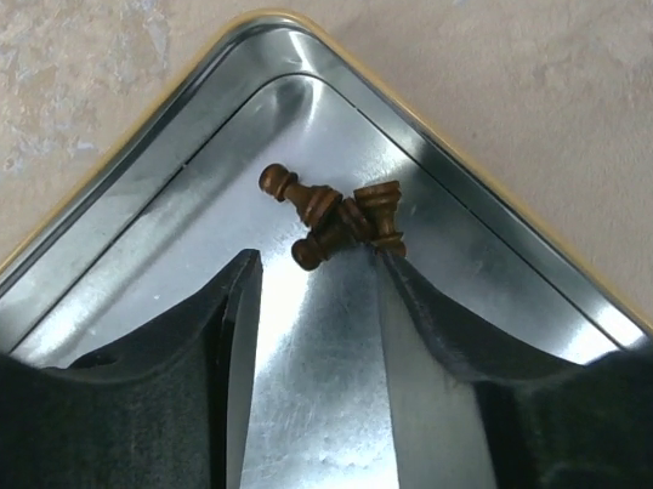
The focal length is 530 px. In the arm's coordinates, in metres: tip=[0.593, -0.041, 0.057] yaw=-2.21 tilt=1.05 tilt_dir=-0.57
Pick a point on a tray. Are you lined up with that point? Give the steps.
Tray: pixel (277, 100)
Where the gripper would land if lowered vertically: (330, 264)
Gap right in the picture ~ -0.019 m
Gap up in the picture ~ 0.059 m
Picture right, in the arm's axes = (cos(yaw), sin(yaw)) = (cos(-2.21), sin(-2.21)) = (-0.597, -0.803)
Picture up, in the arm's axes = (-sin(yaw), cos(yaw)) = (0.803, -0.597)
Move = gap right * picture right + gap up * picture up = -0.019 * (-0.597, -0.803) + 0.059 * (0.803, -0.597) = (0.059, -0.020) m
Target = tip + move = (0.593, -0.041) + (0.059, -0.020) = (0.652, -0.061) m
Distance to move = sqrt(0.059**2 + (-0.020)**2) = 0.062 m
Lined up (within 0.02 m)? 0.062 >= 0.02, so no
